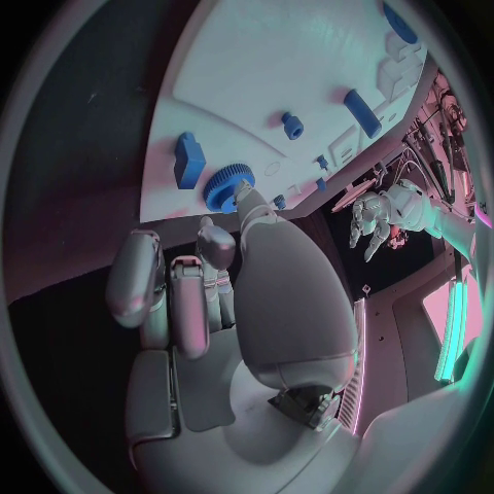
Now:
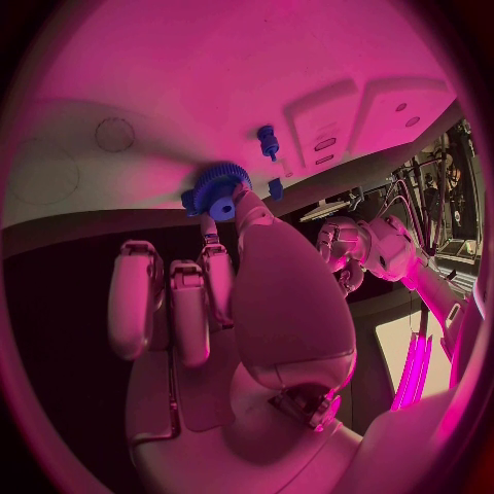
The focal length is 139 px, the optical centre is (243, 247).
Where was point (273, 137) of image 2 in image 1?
[324, 159]
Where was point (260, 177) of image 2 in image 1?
[312, 179]
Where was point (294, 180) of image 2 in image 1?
[330, 175]
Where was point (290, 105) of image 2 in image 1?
[330, 143]
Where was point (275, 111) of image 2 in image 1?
[324, 148]
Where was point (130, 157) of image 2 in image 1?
[269, 177]
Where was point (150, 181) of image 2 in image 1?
[267, 190]
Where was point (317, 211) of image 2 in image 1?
[347, 196]
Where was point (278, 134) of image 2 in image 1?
[324, 155]
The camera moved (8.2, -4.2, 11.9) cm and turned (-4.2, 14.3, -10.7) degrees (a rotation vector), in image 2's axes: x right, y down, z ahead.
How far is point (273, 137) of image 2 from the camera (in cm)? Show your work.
In image 1: (324, 159)
Lens distortion: too large to triangulate
Estimated depth ≈ 9.2 cm
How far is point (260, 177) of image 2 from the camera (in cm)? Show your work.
In image 1: (312, 179)
Lens distortion: too large to triangulate
Estimated depth ≈ 17.9 cm
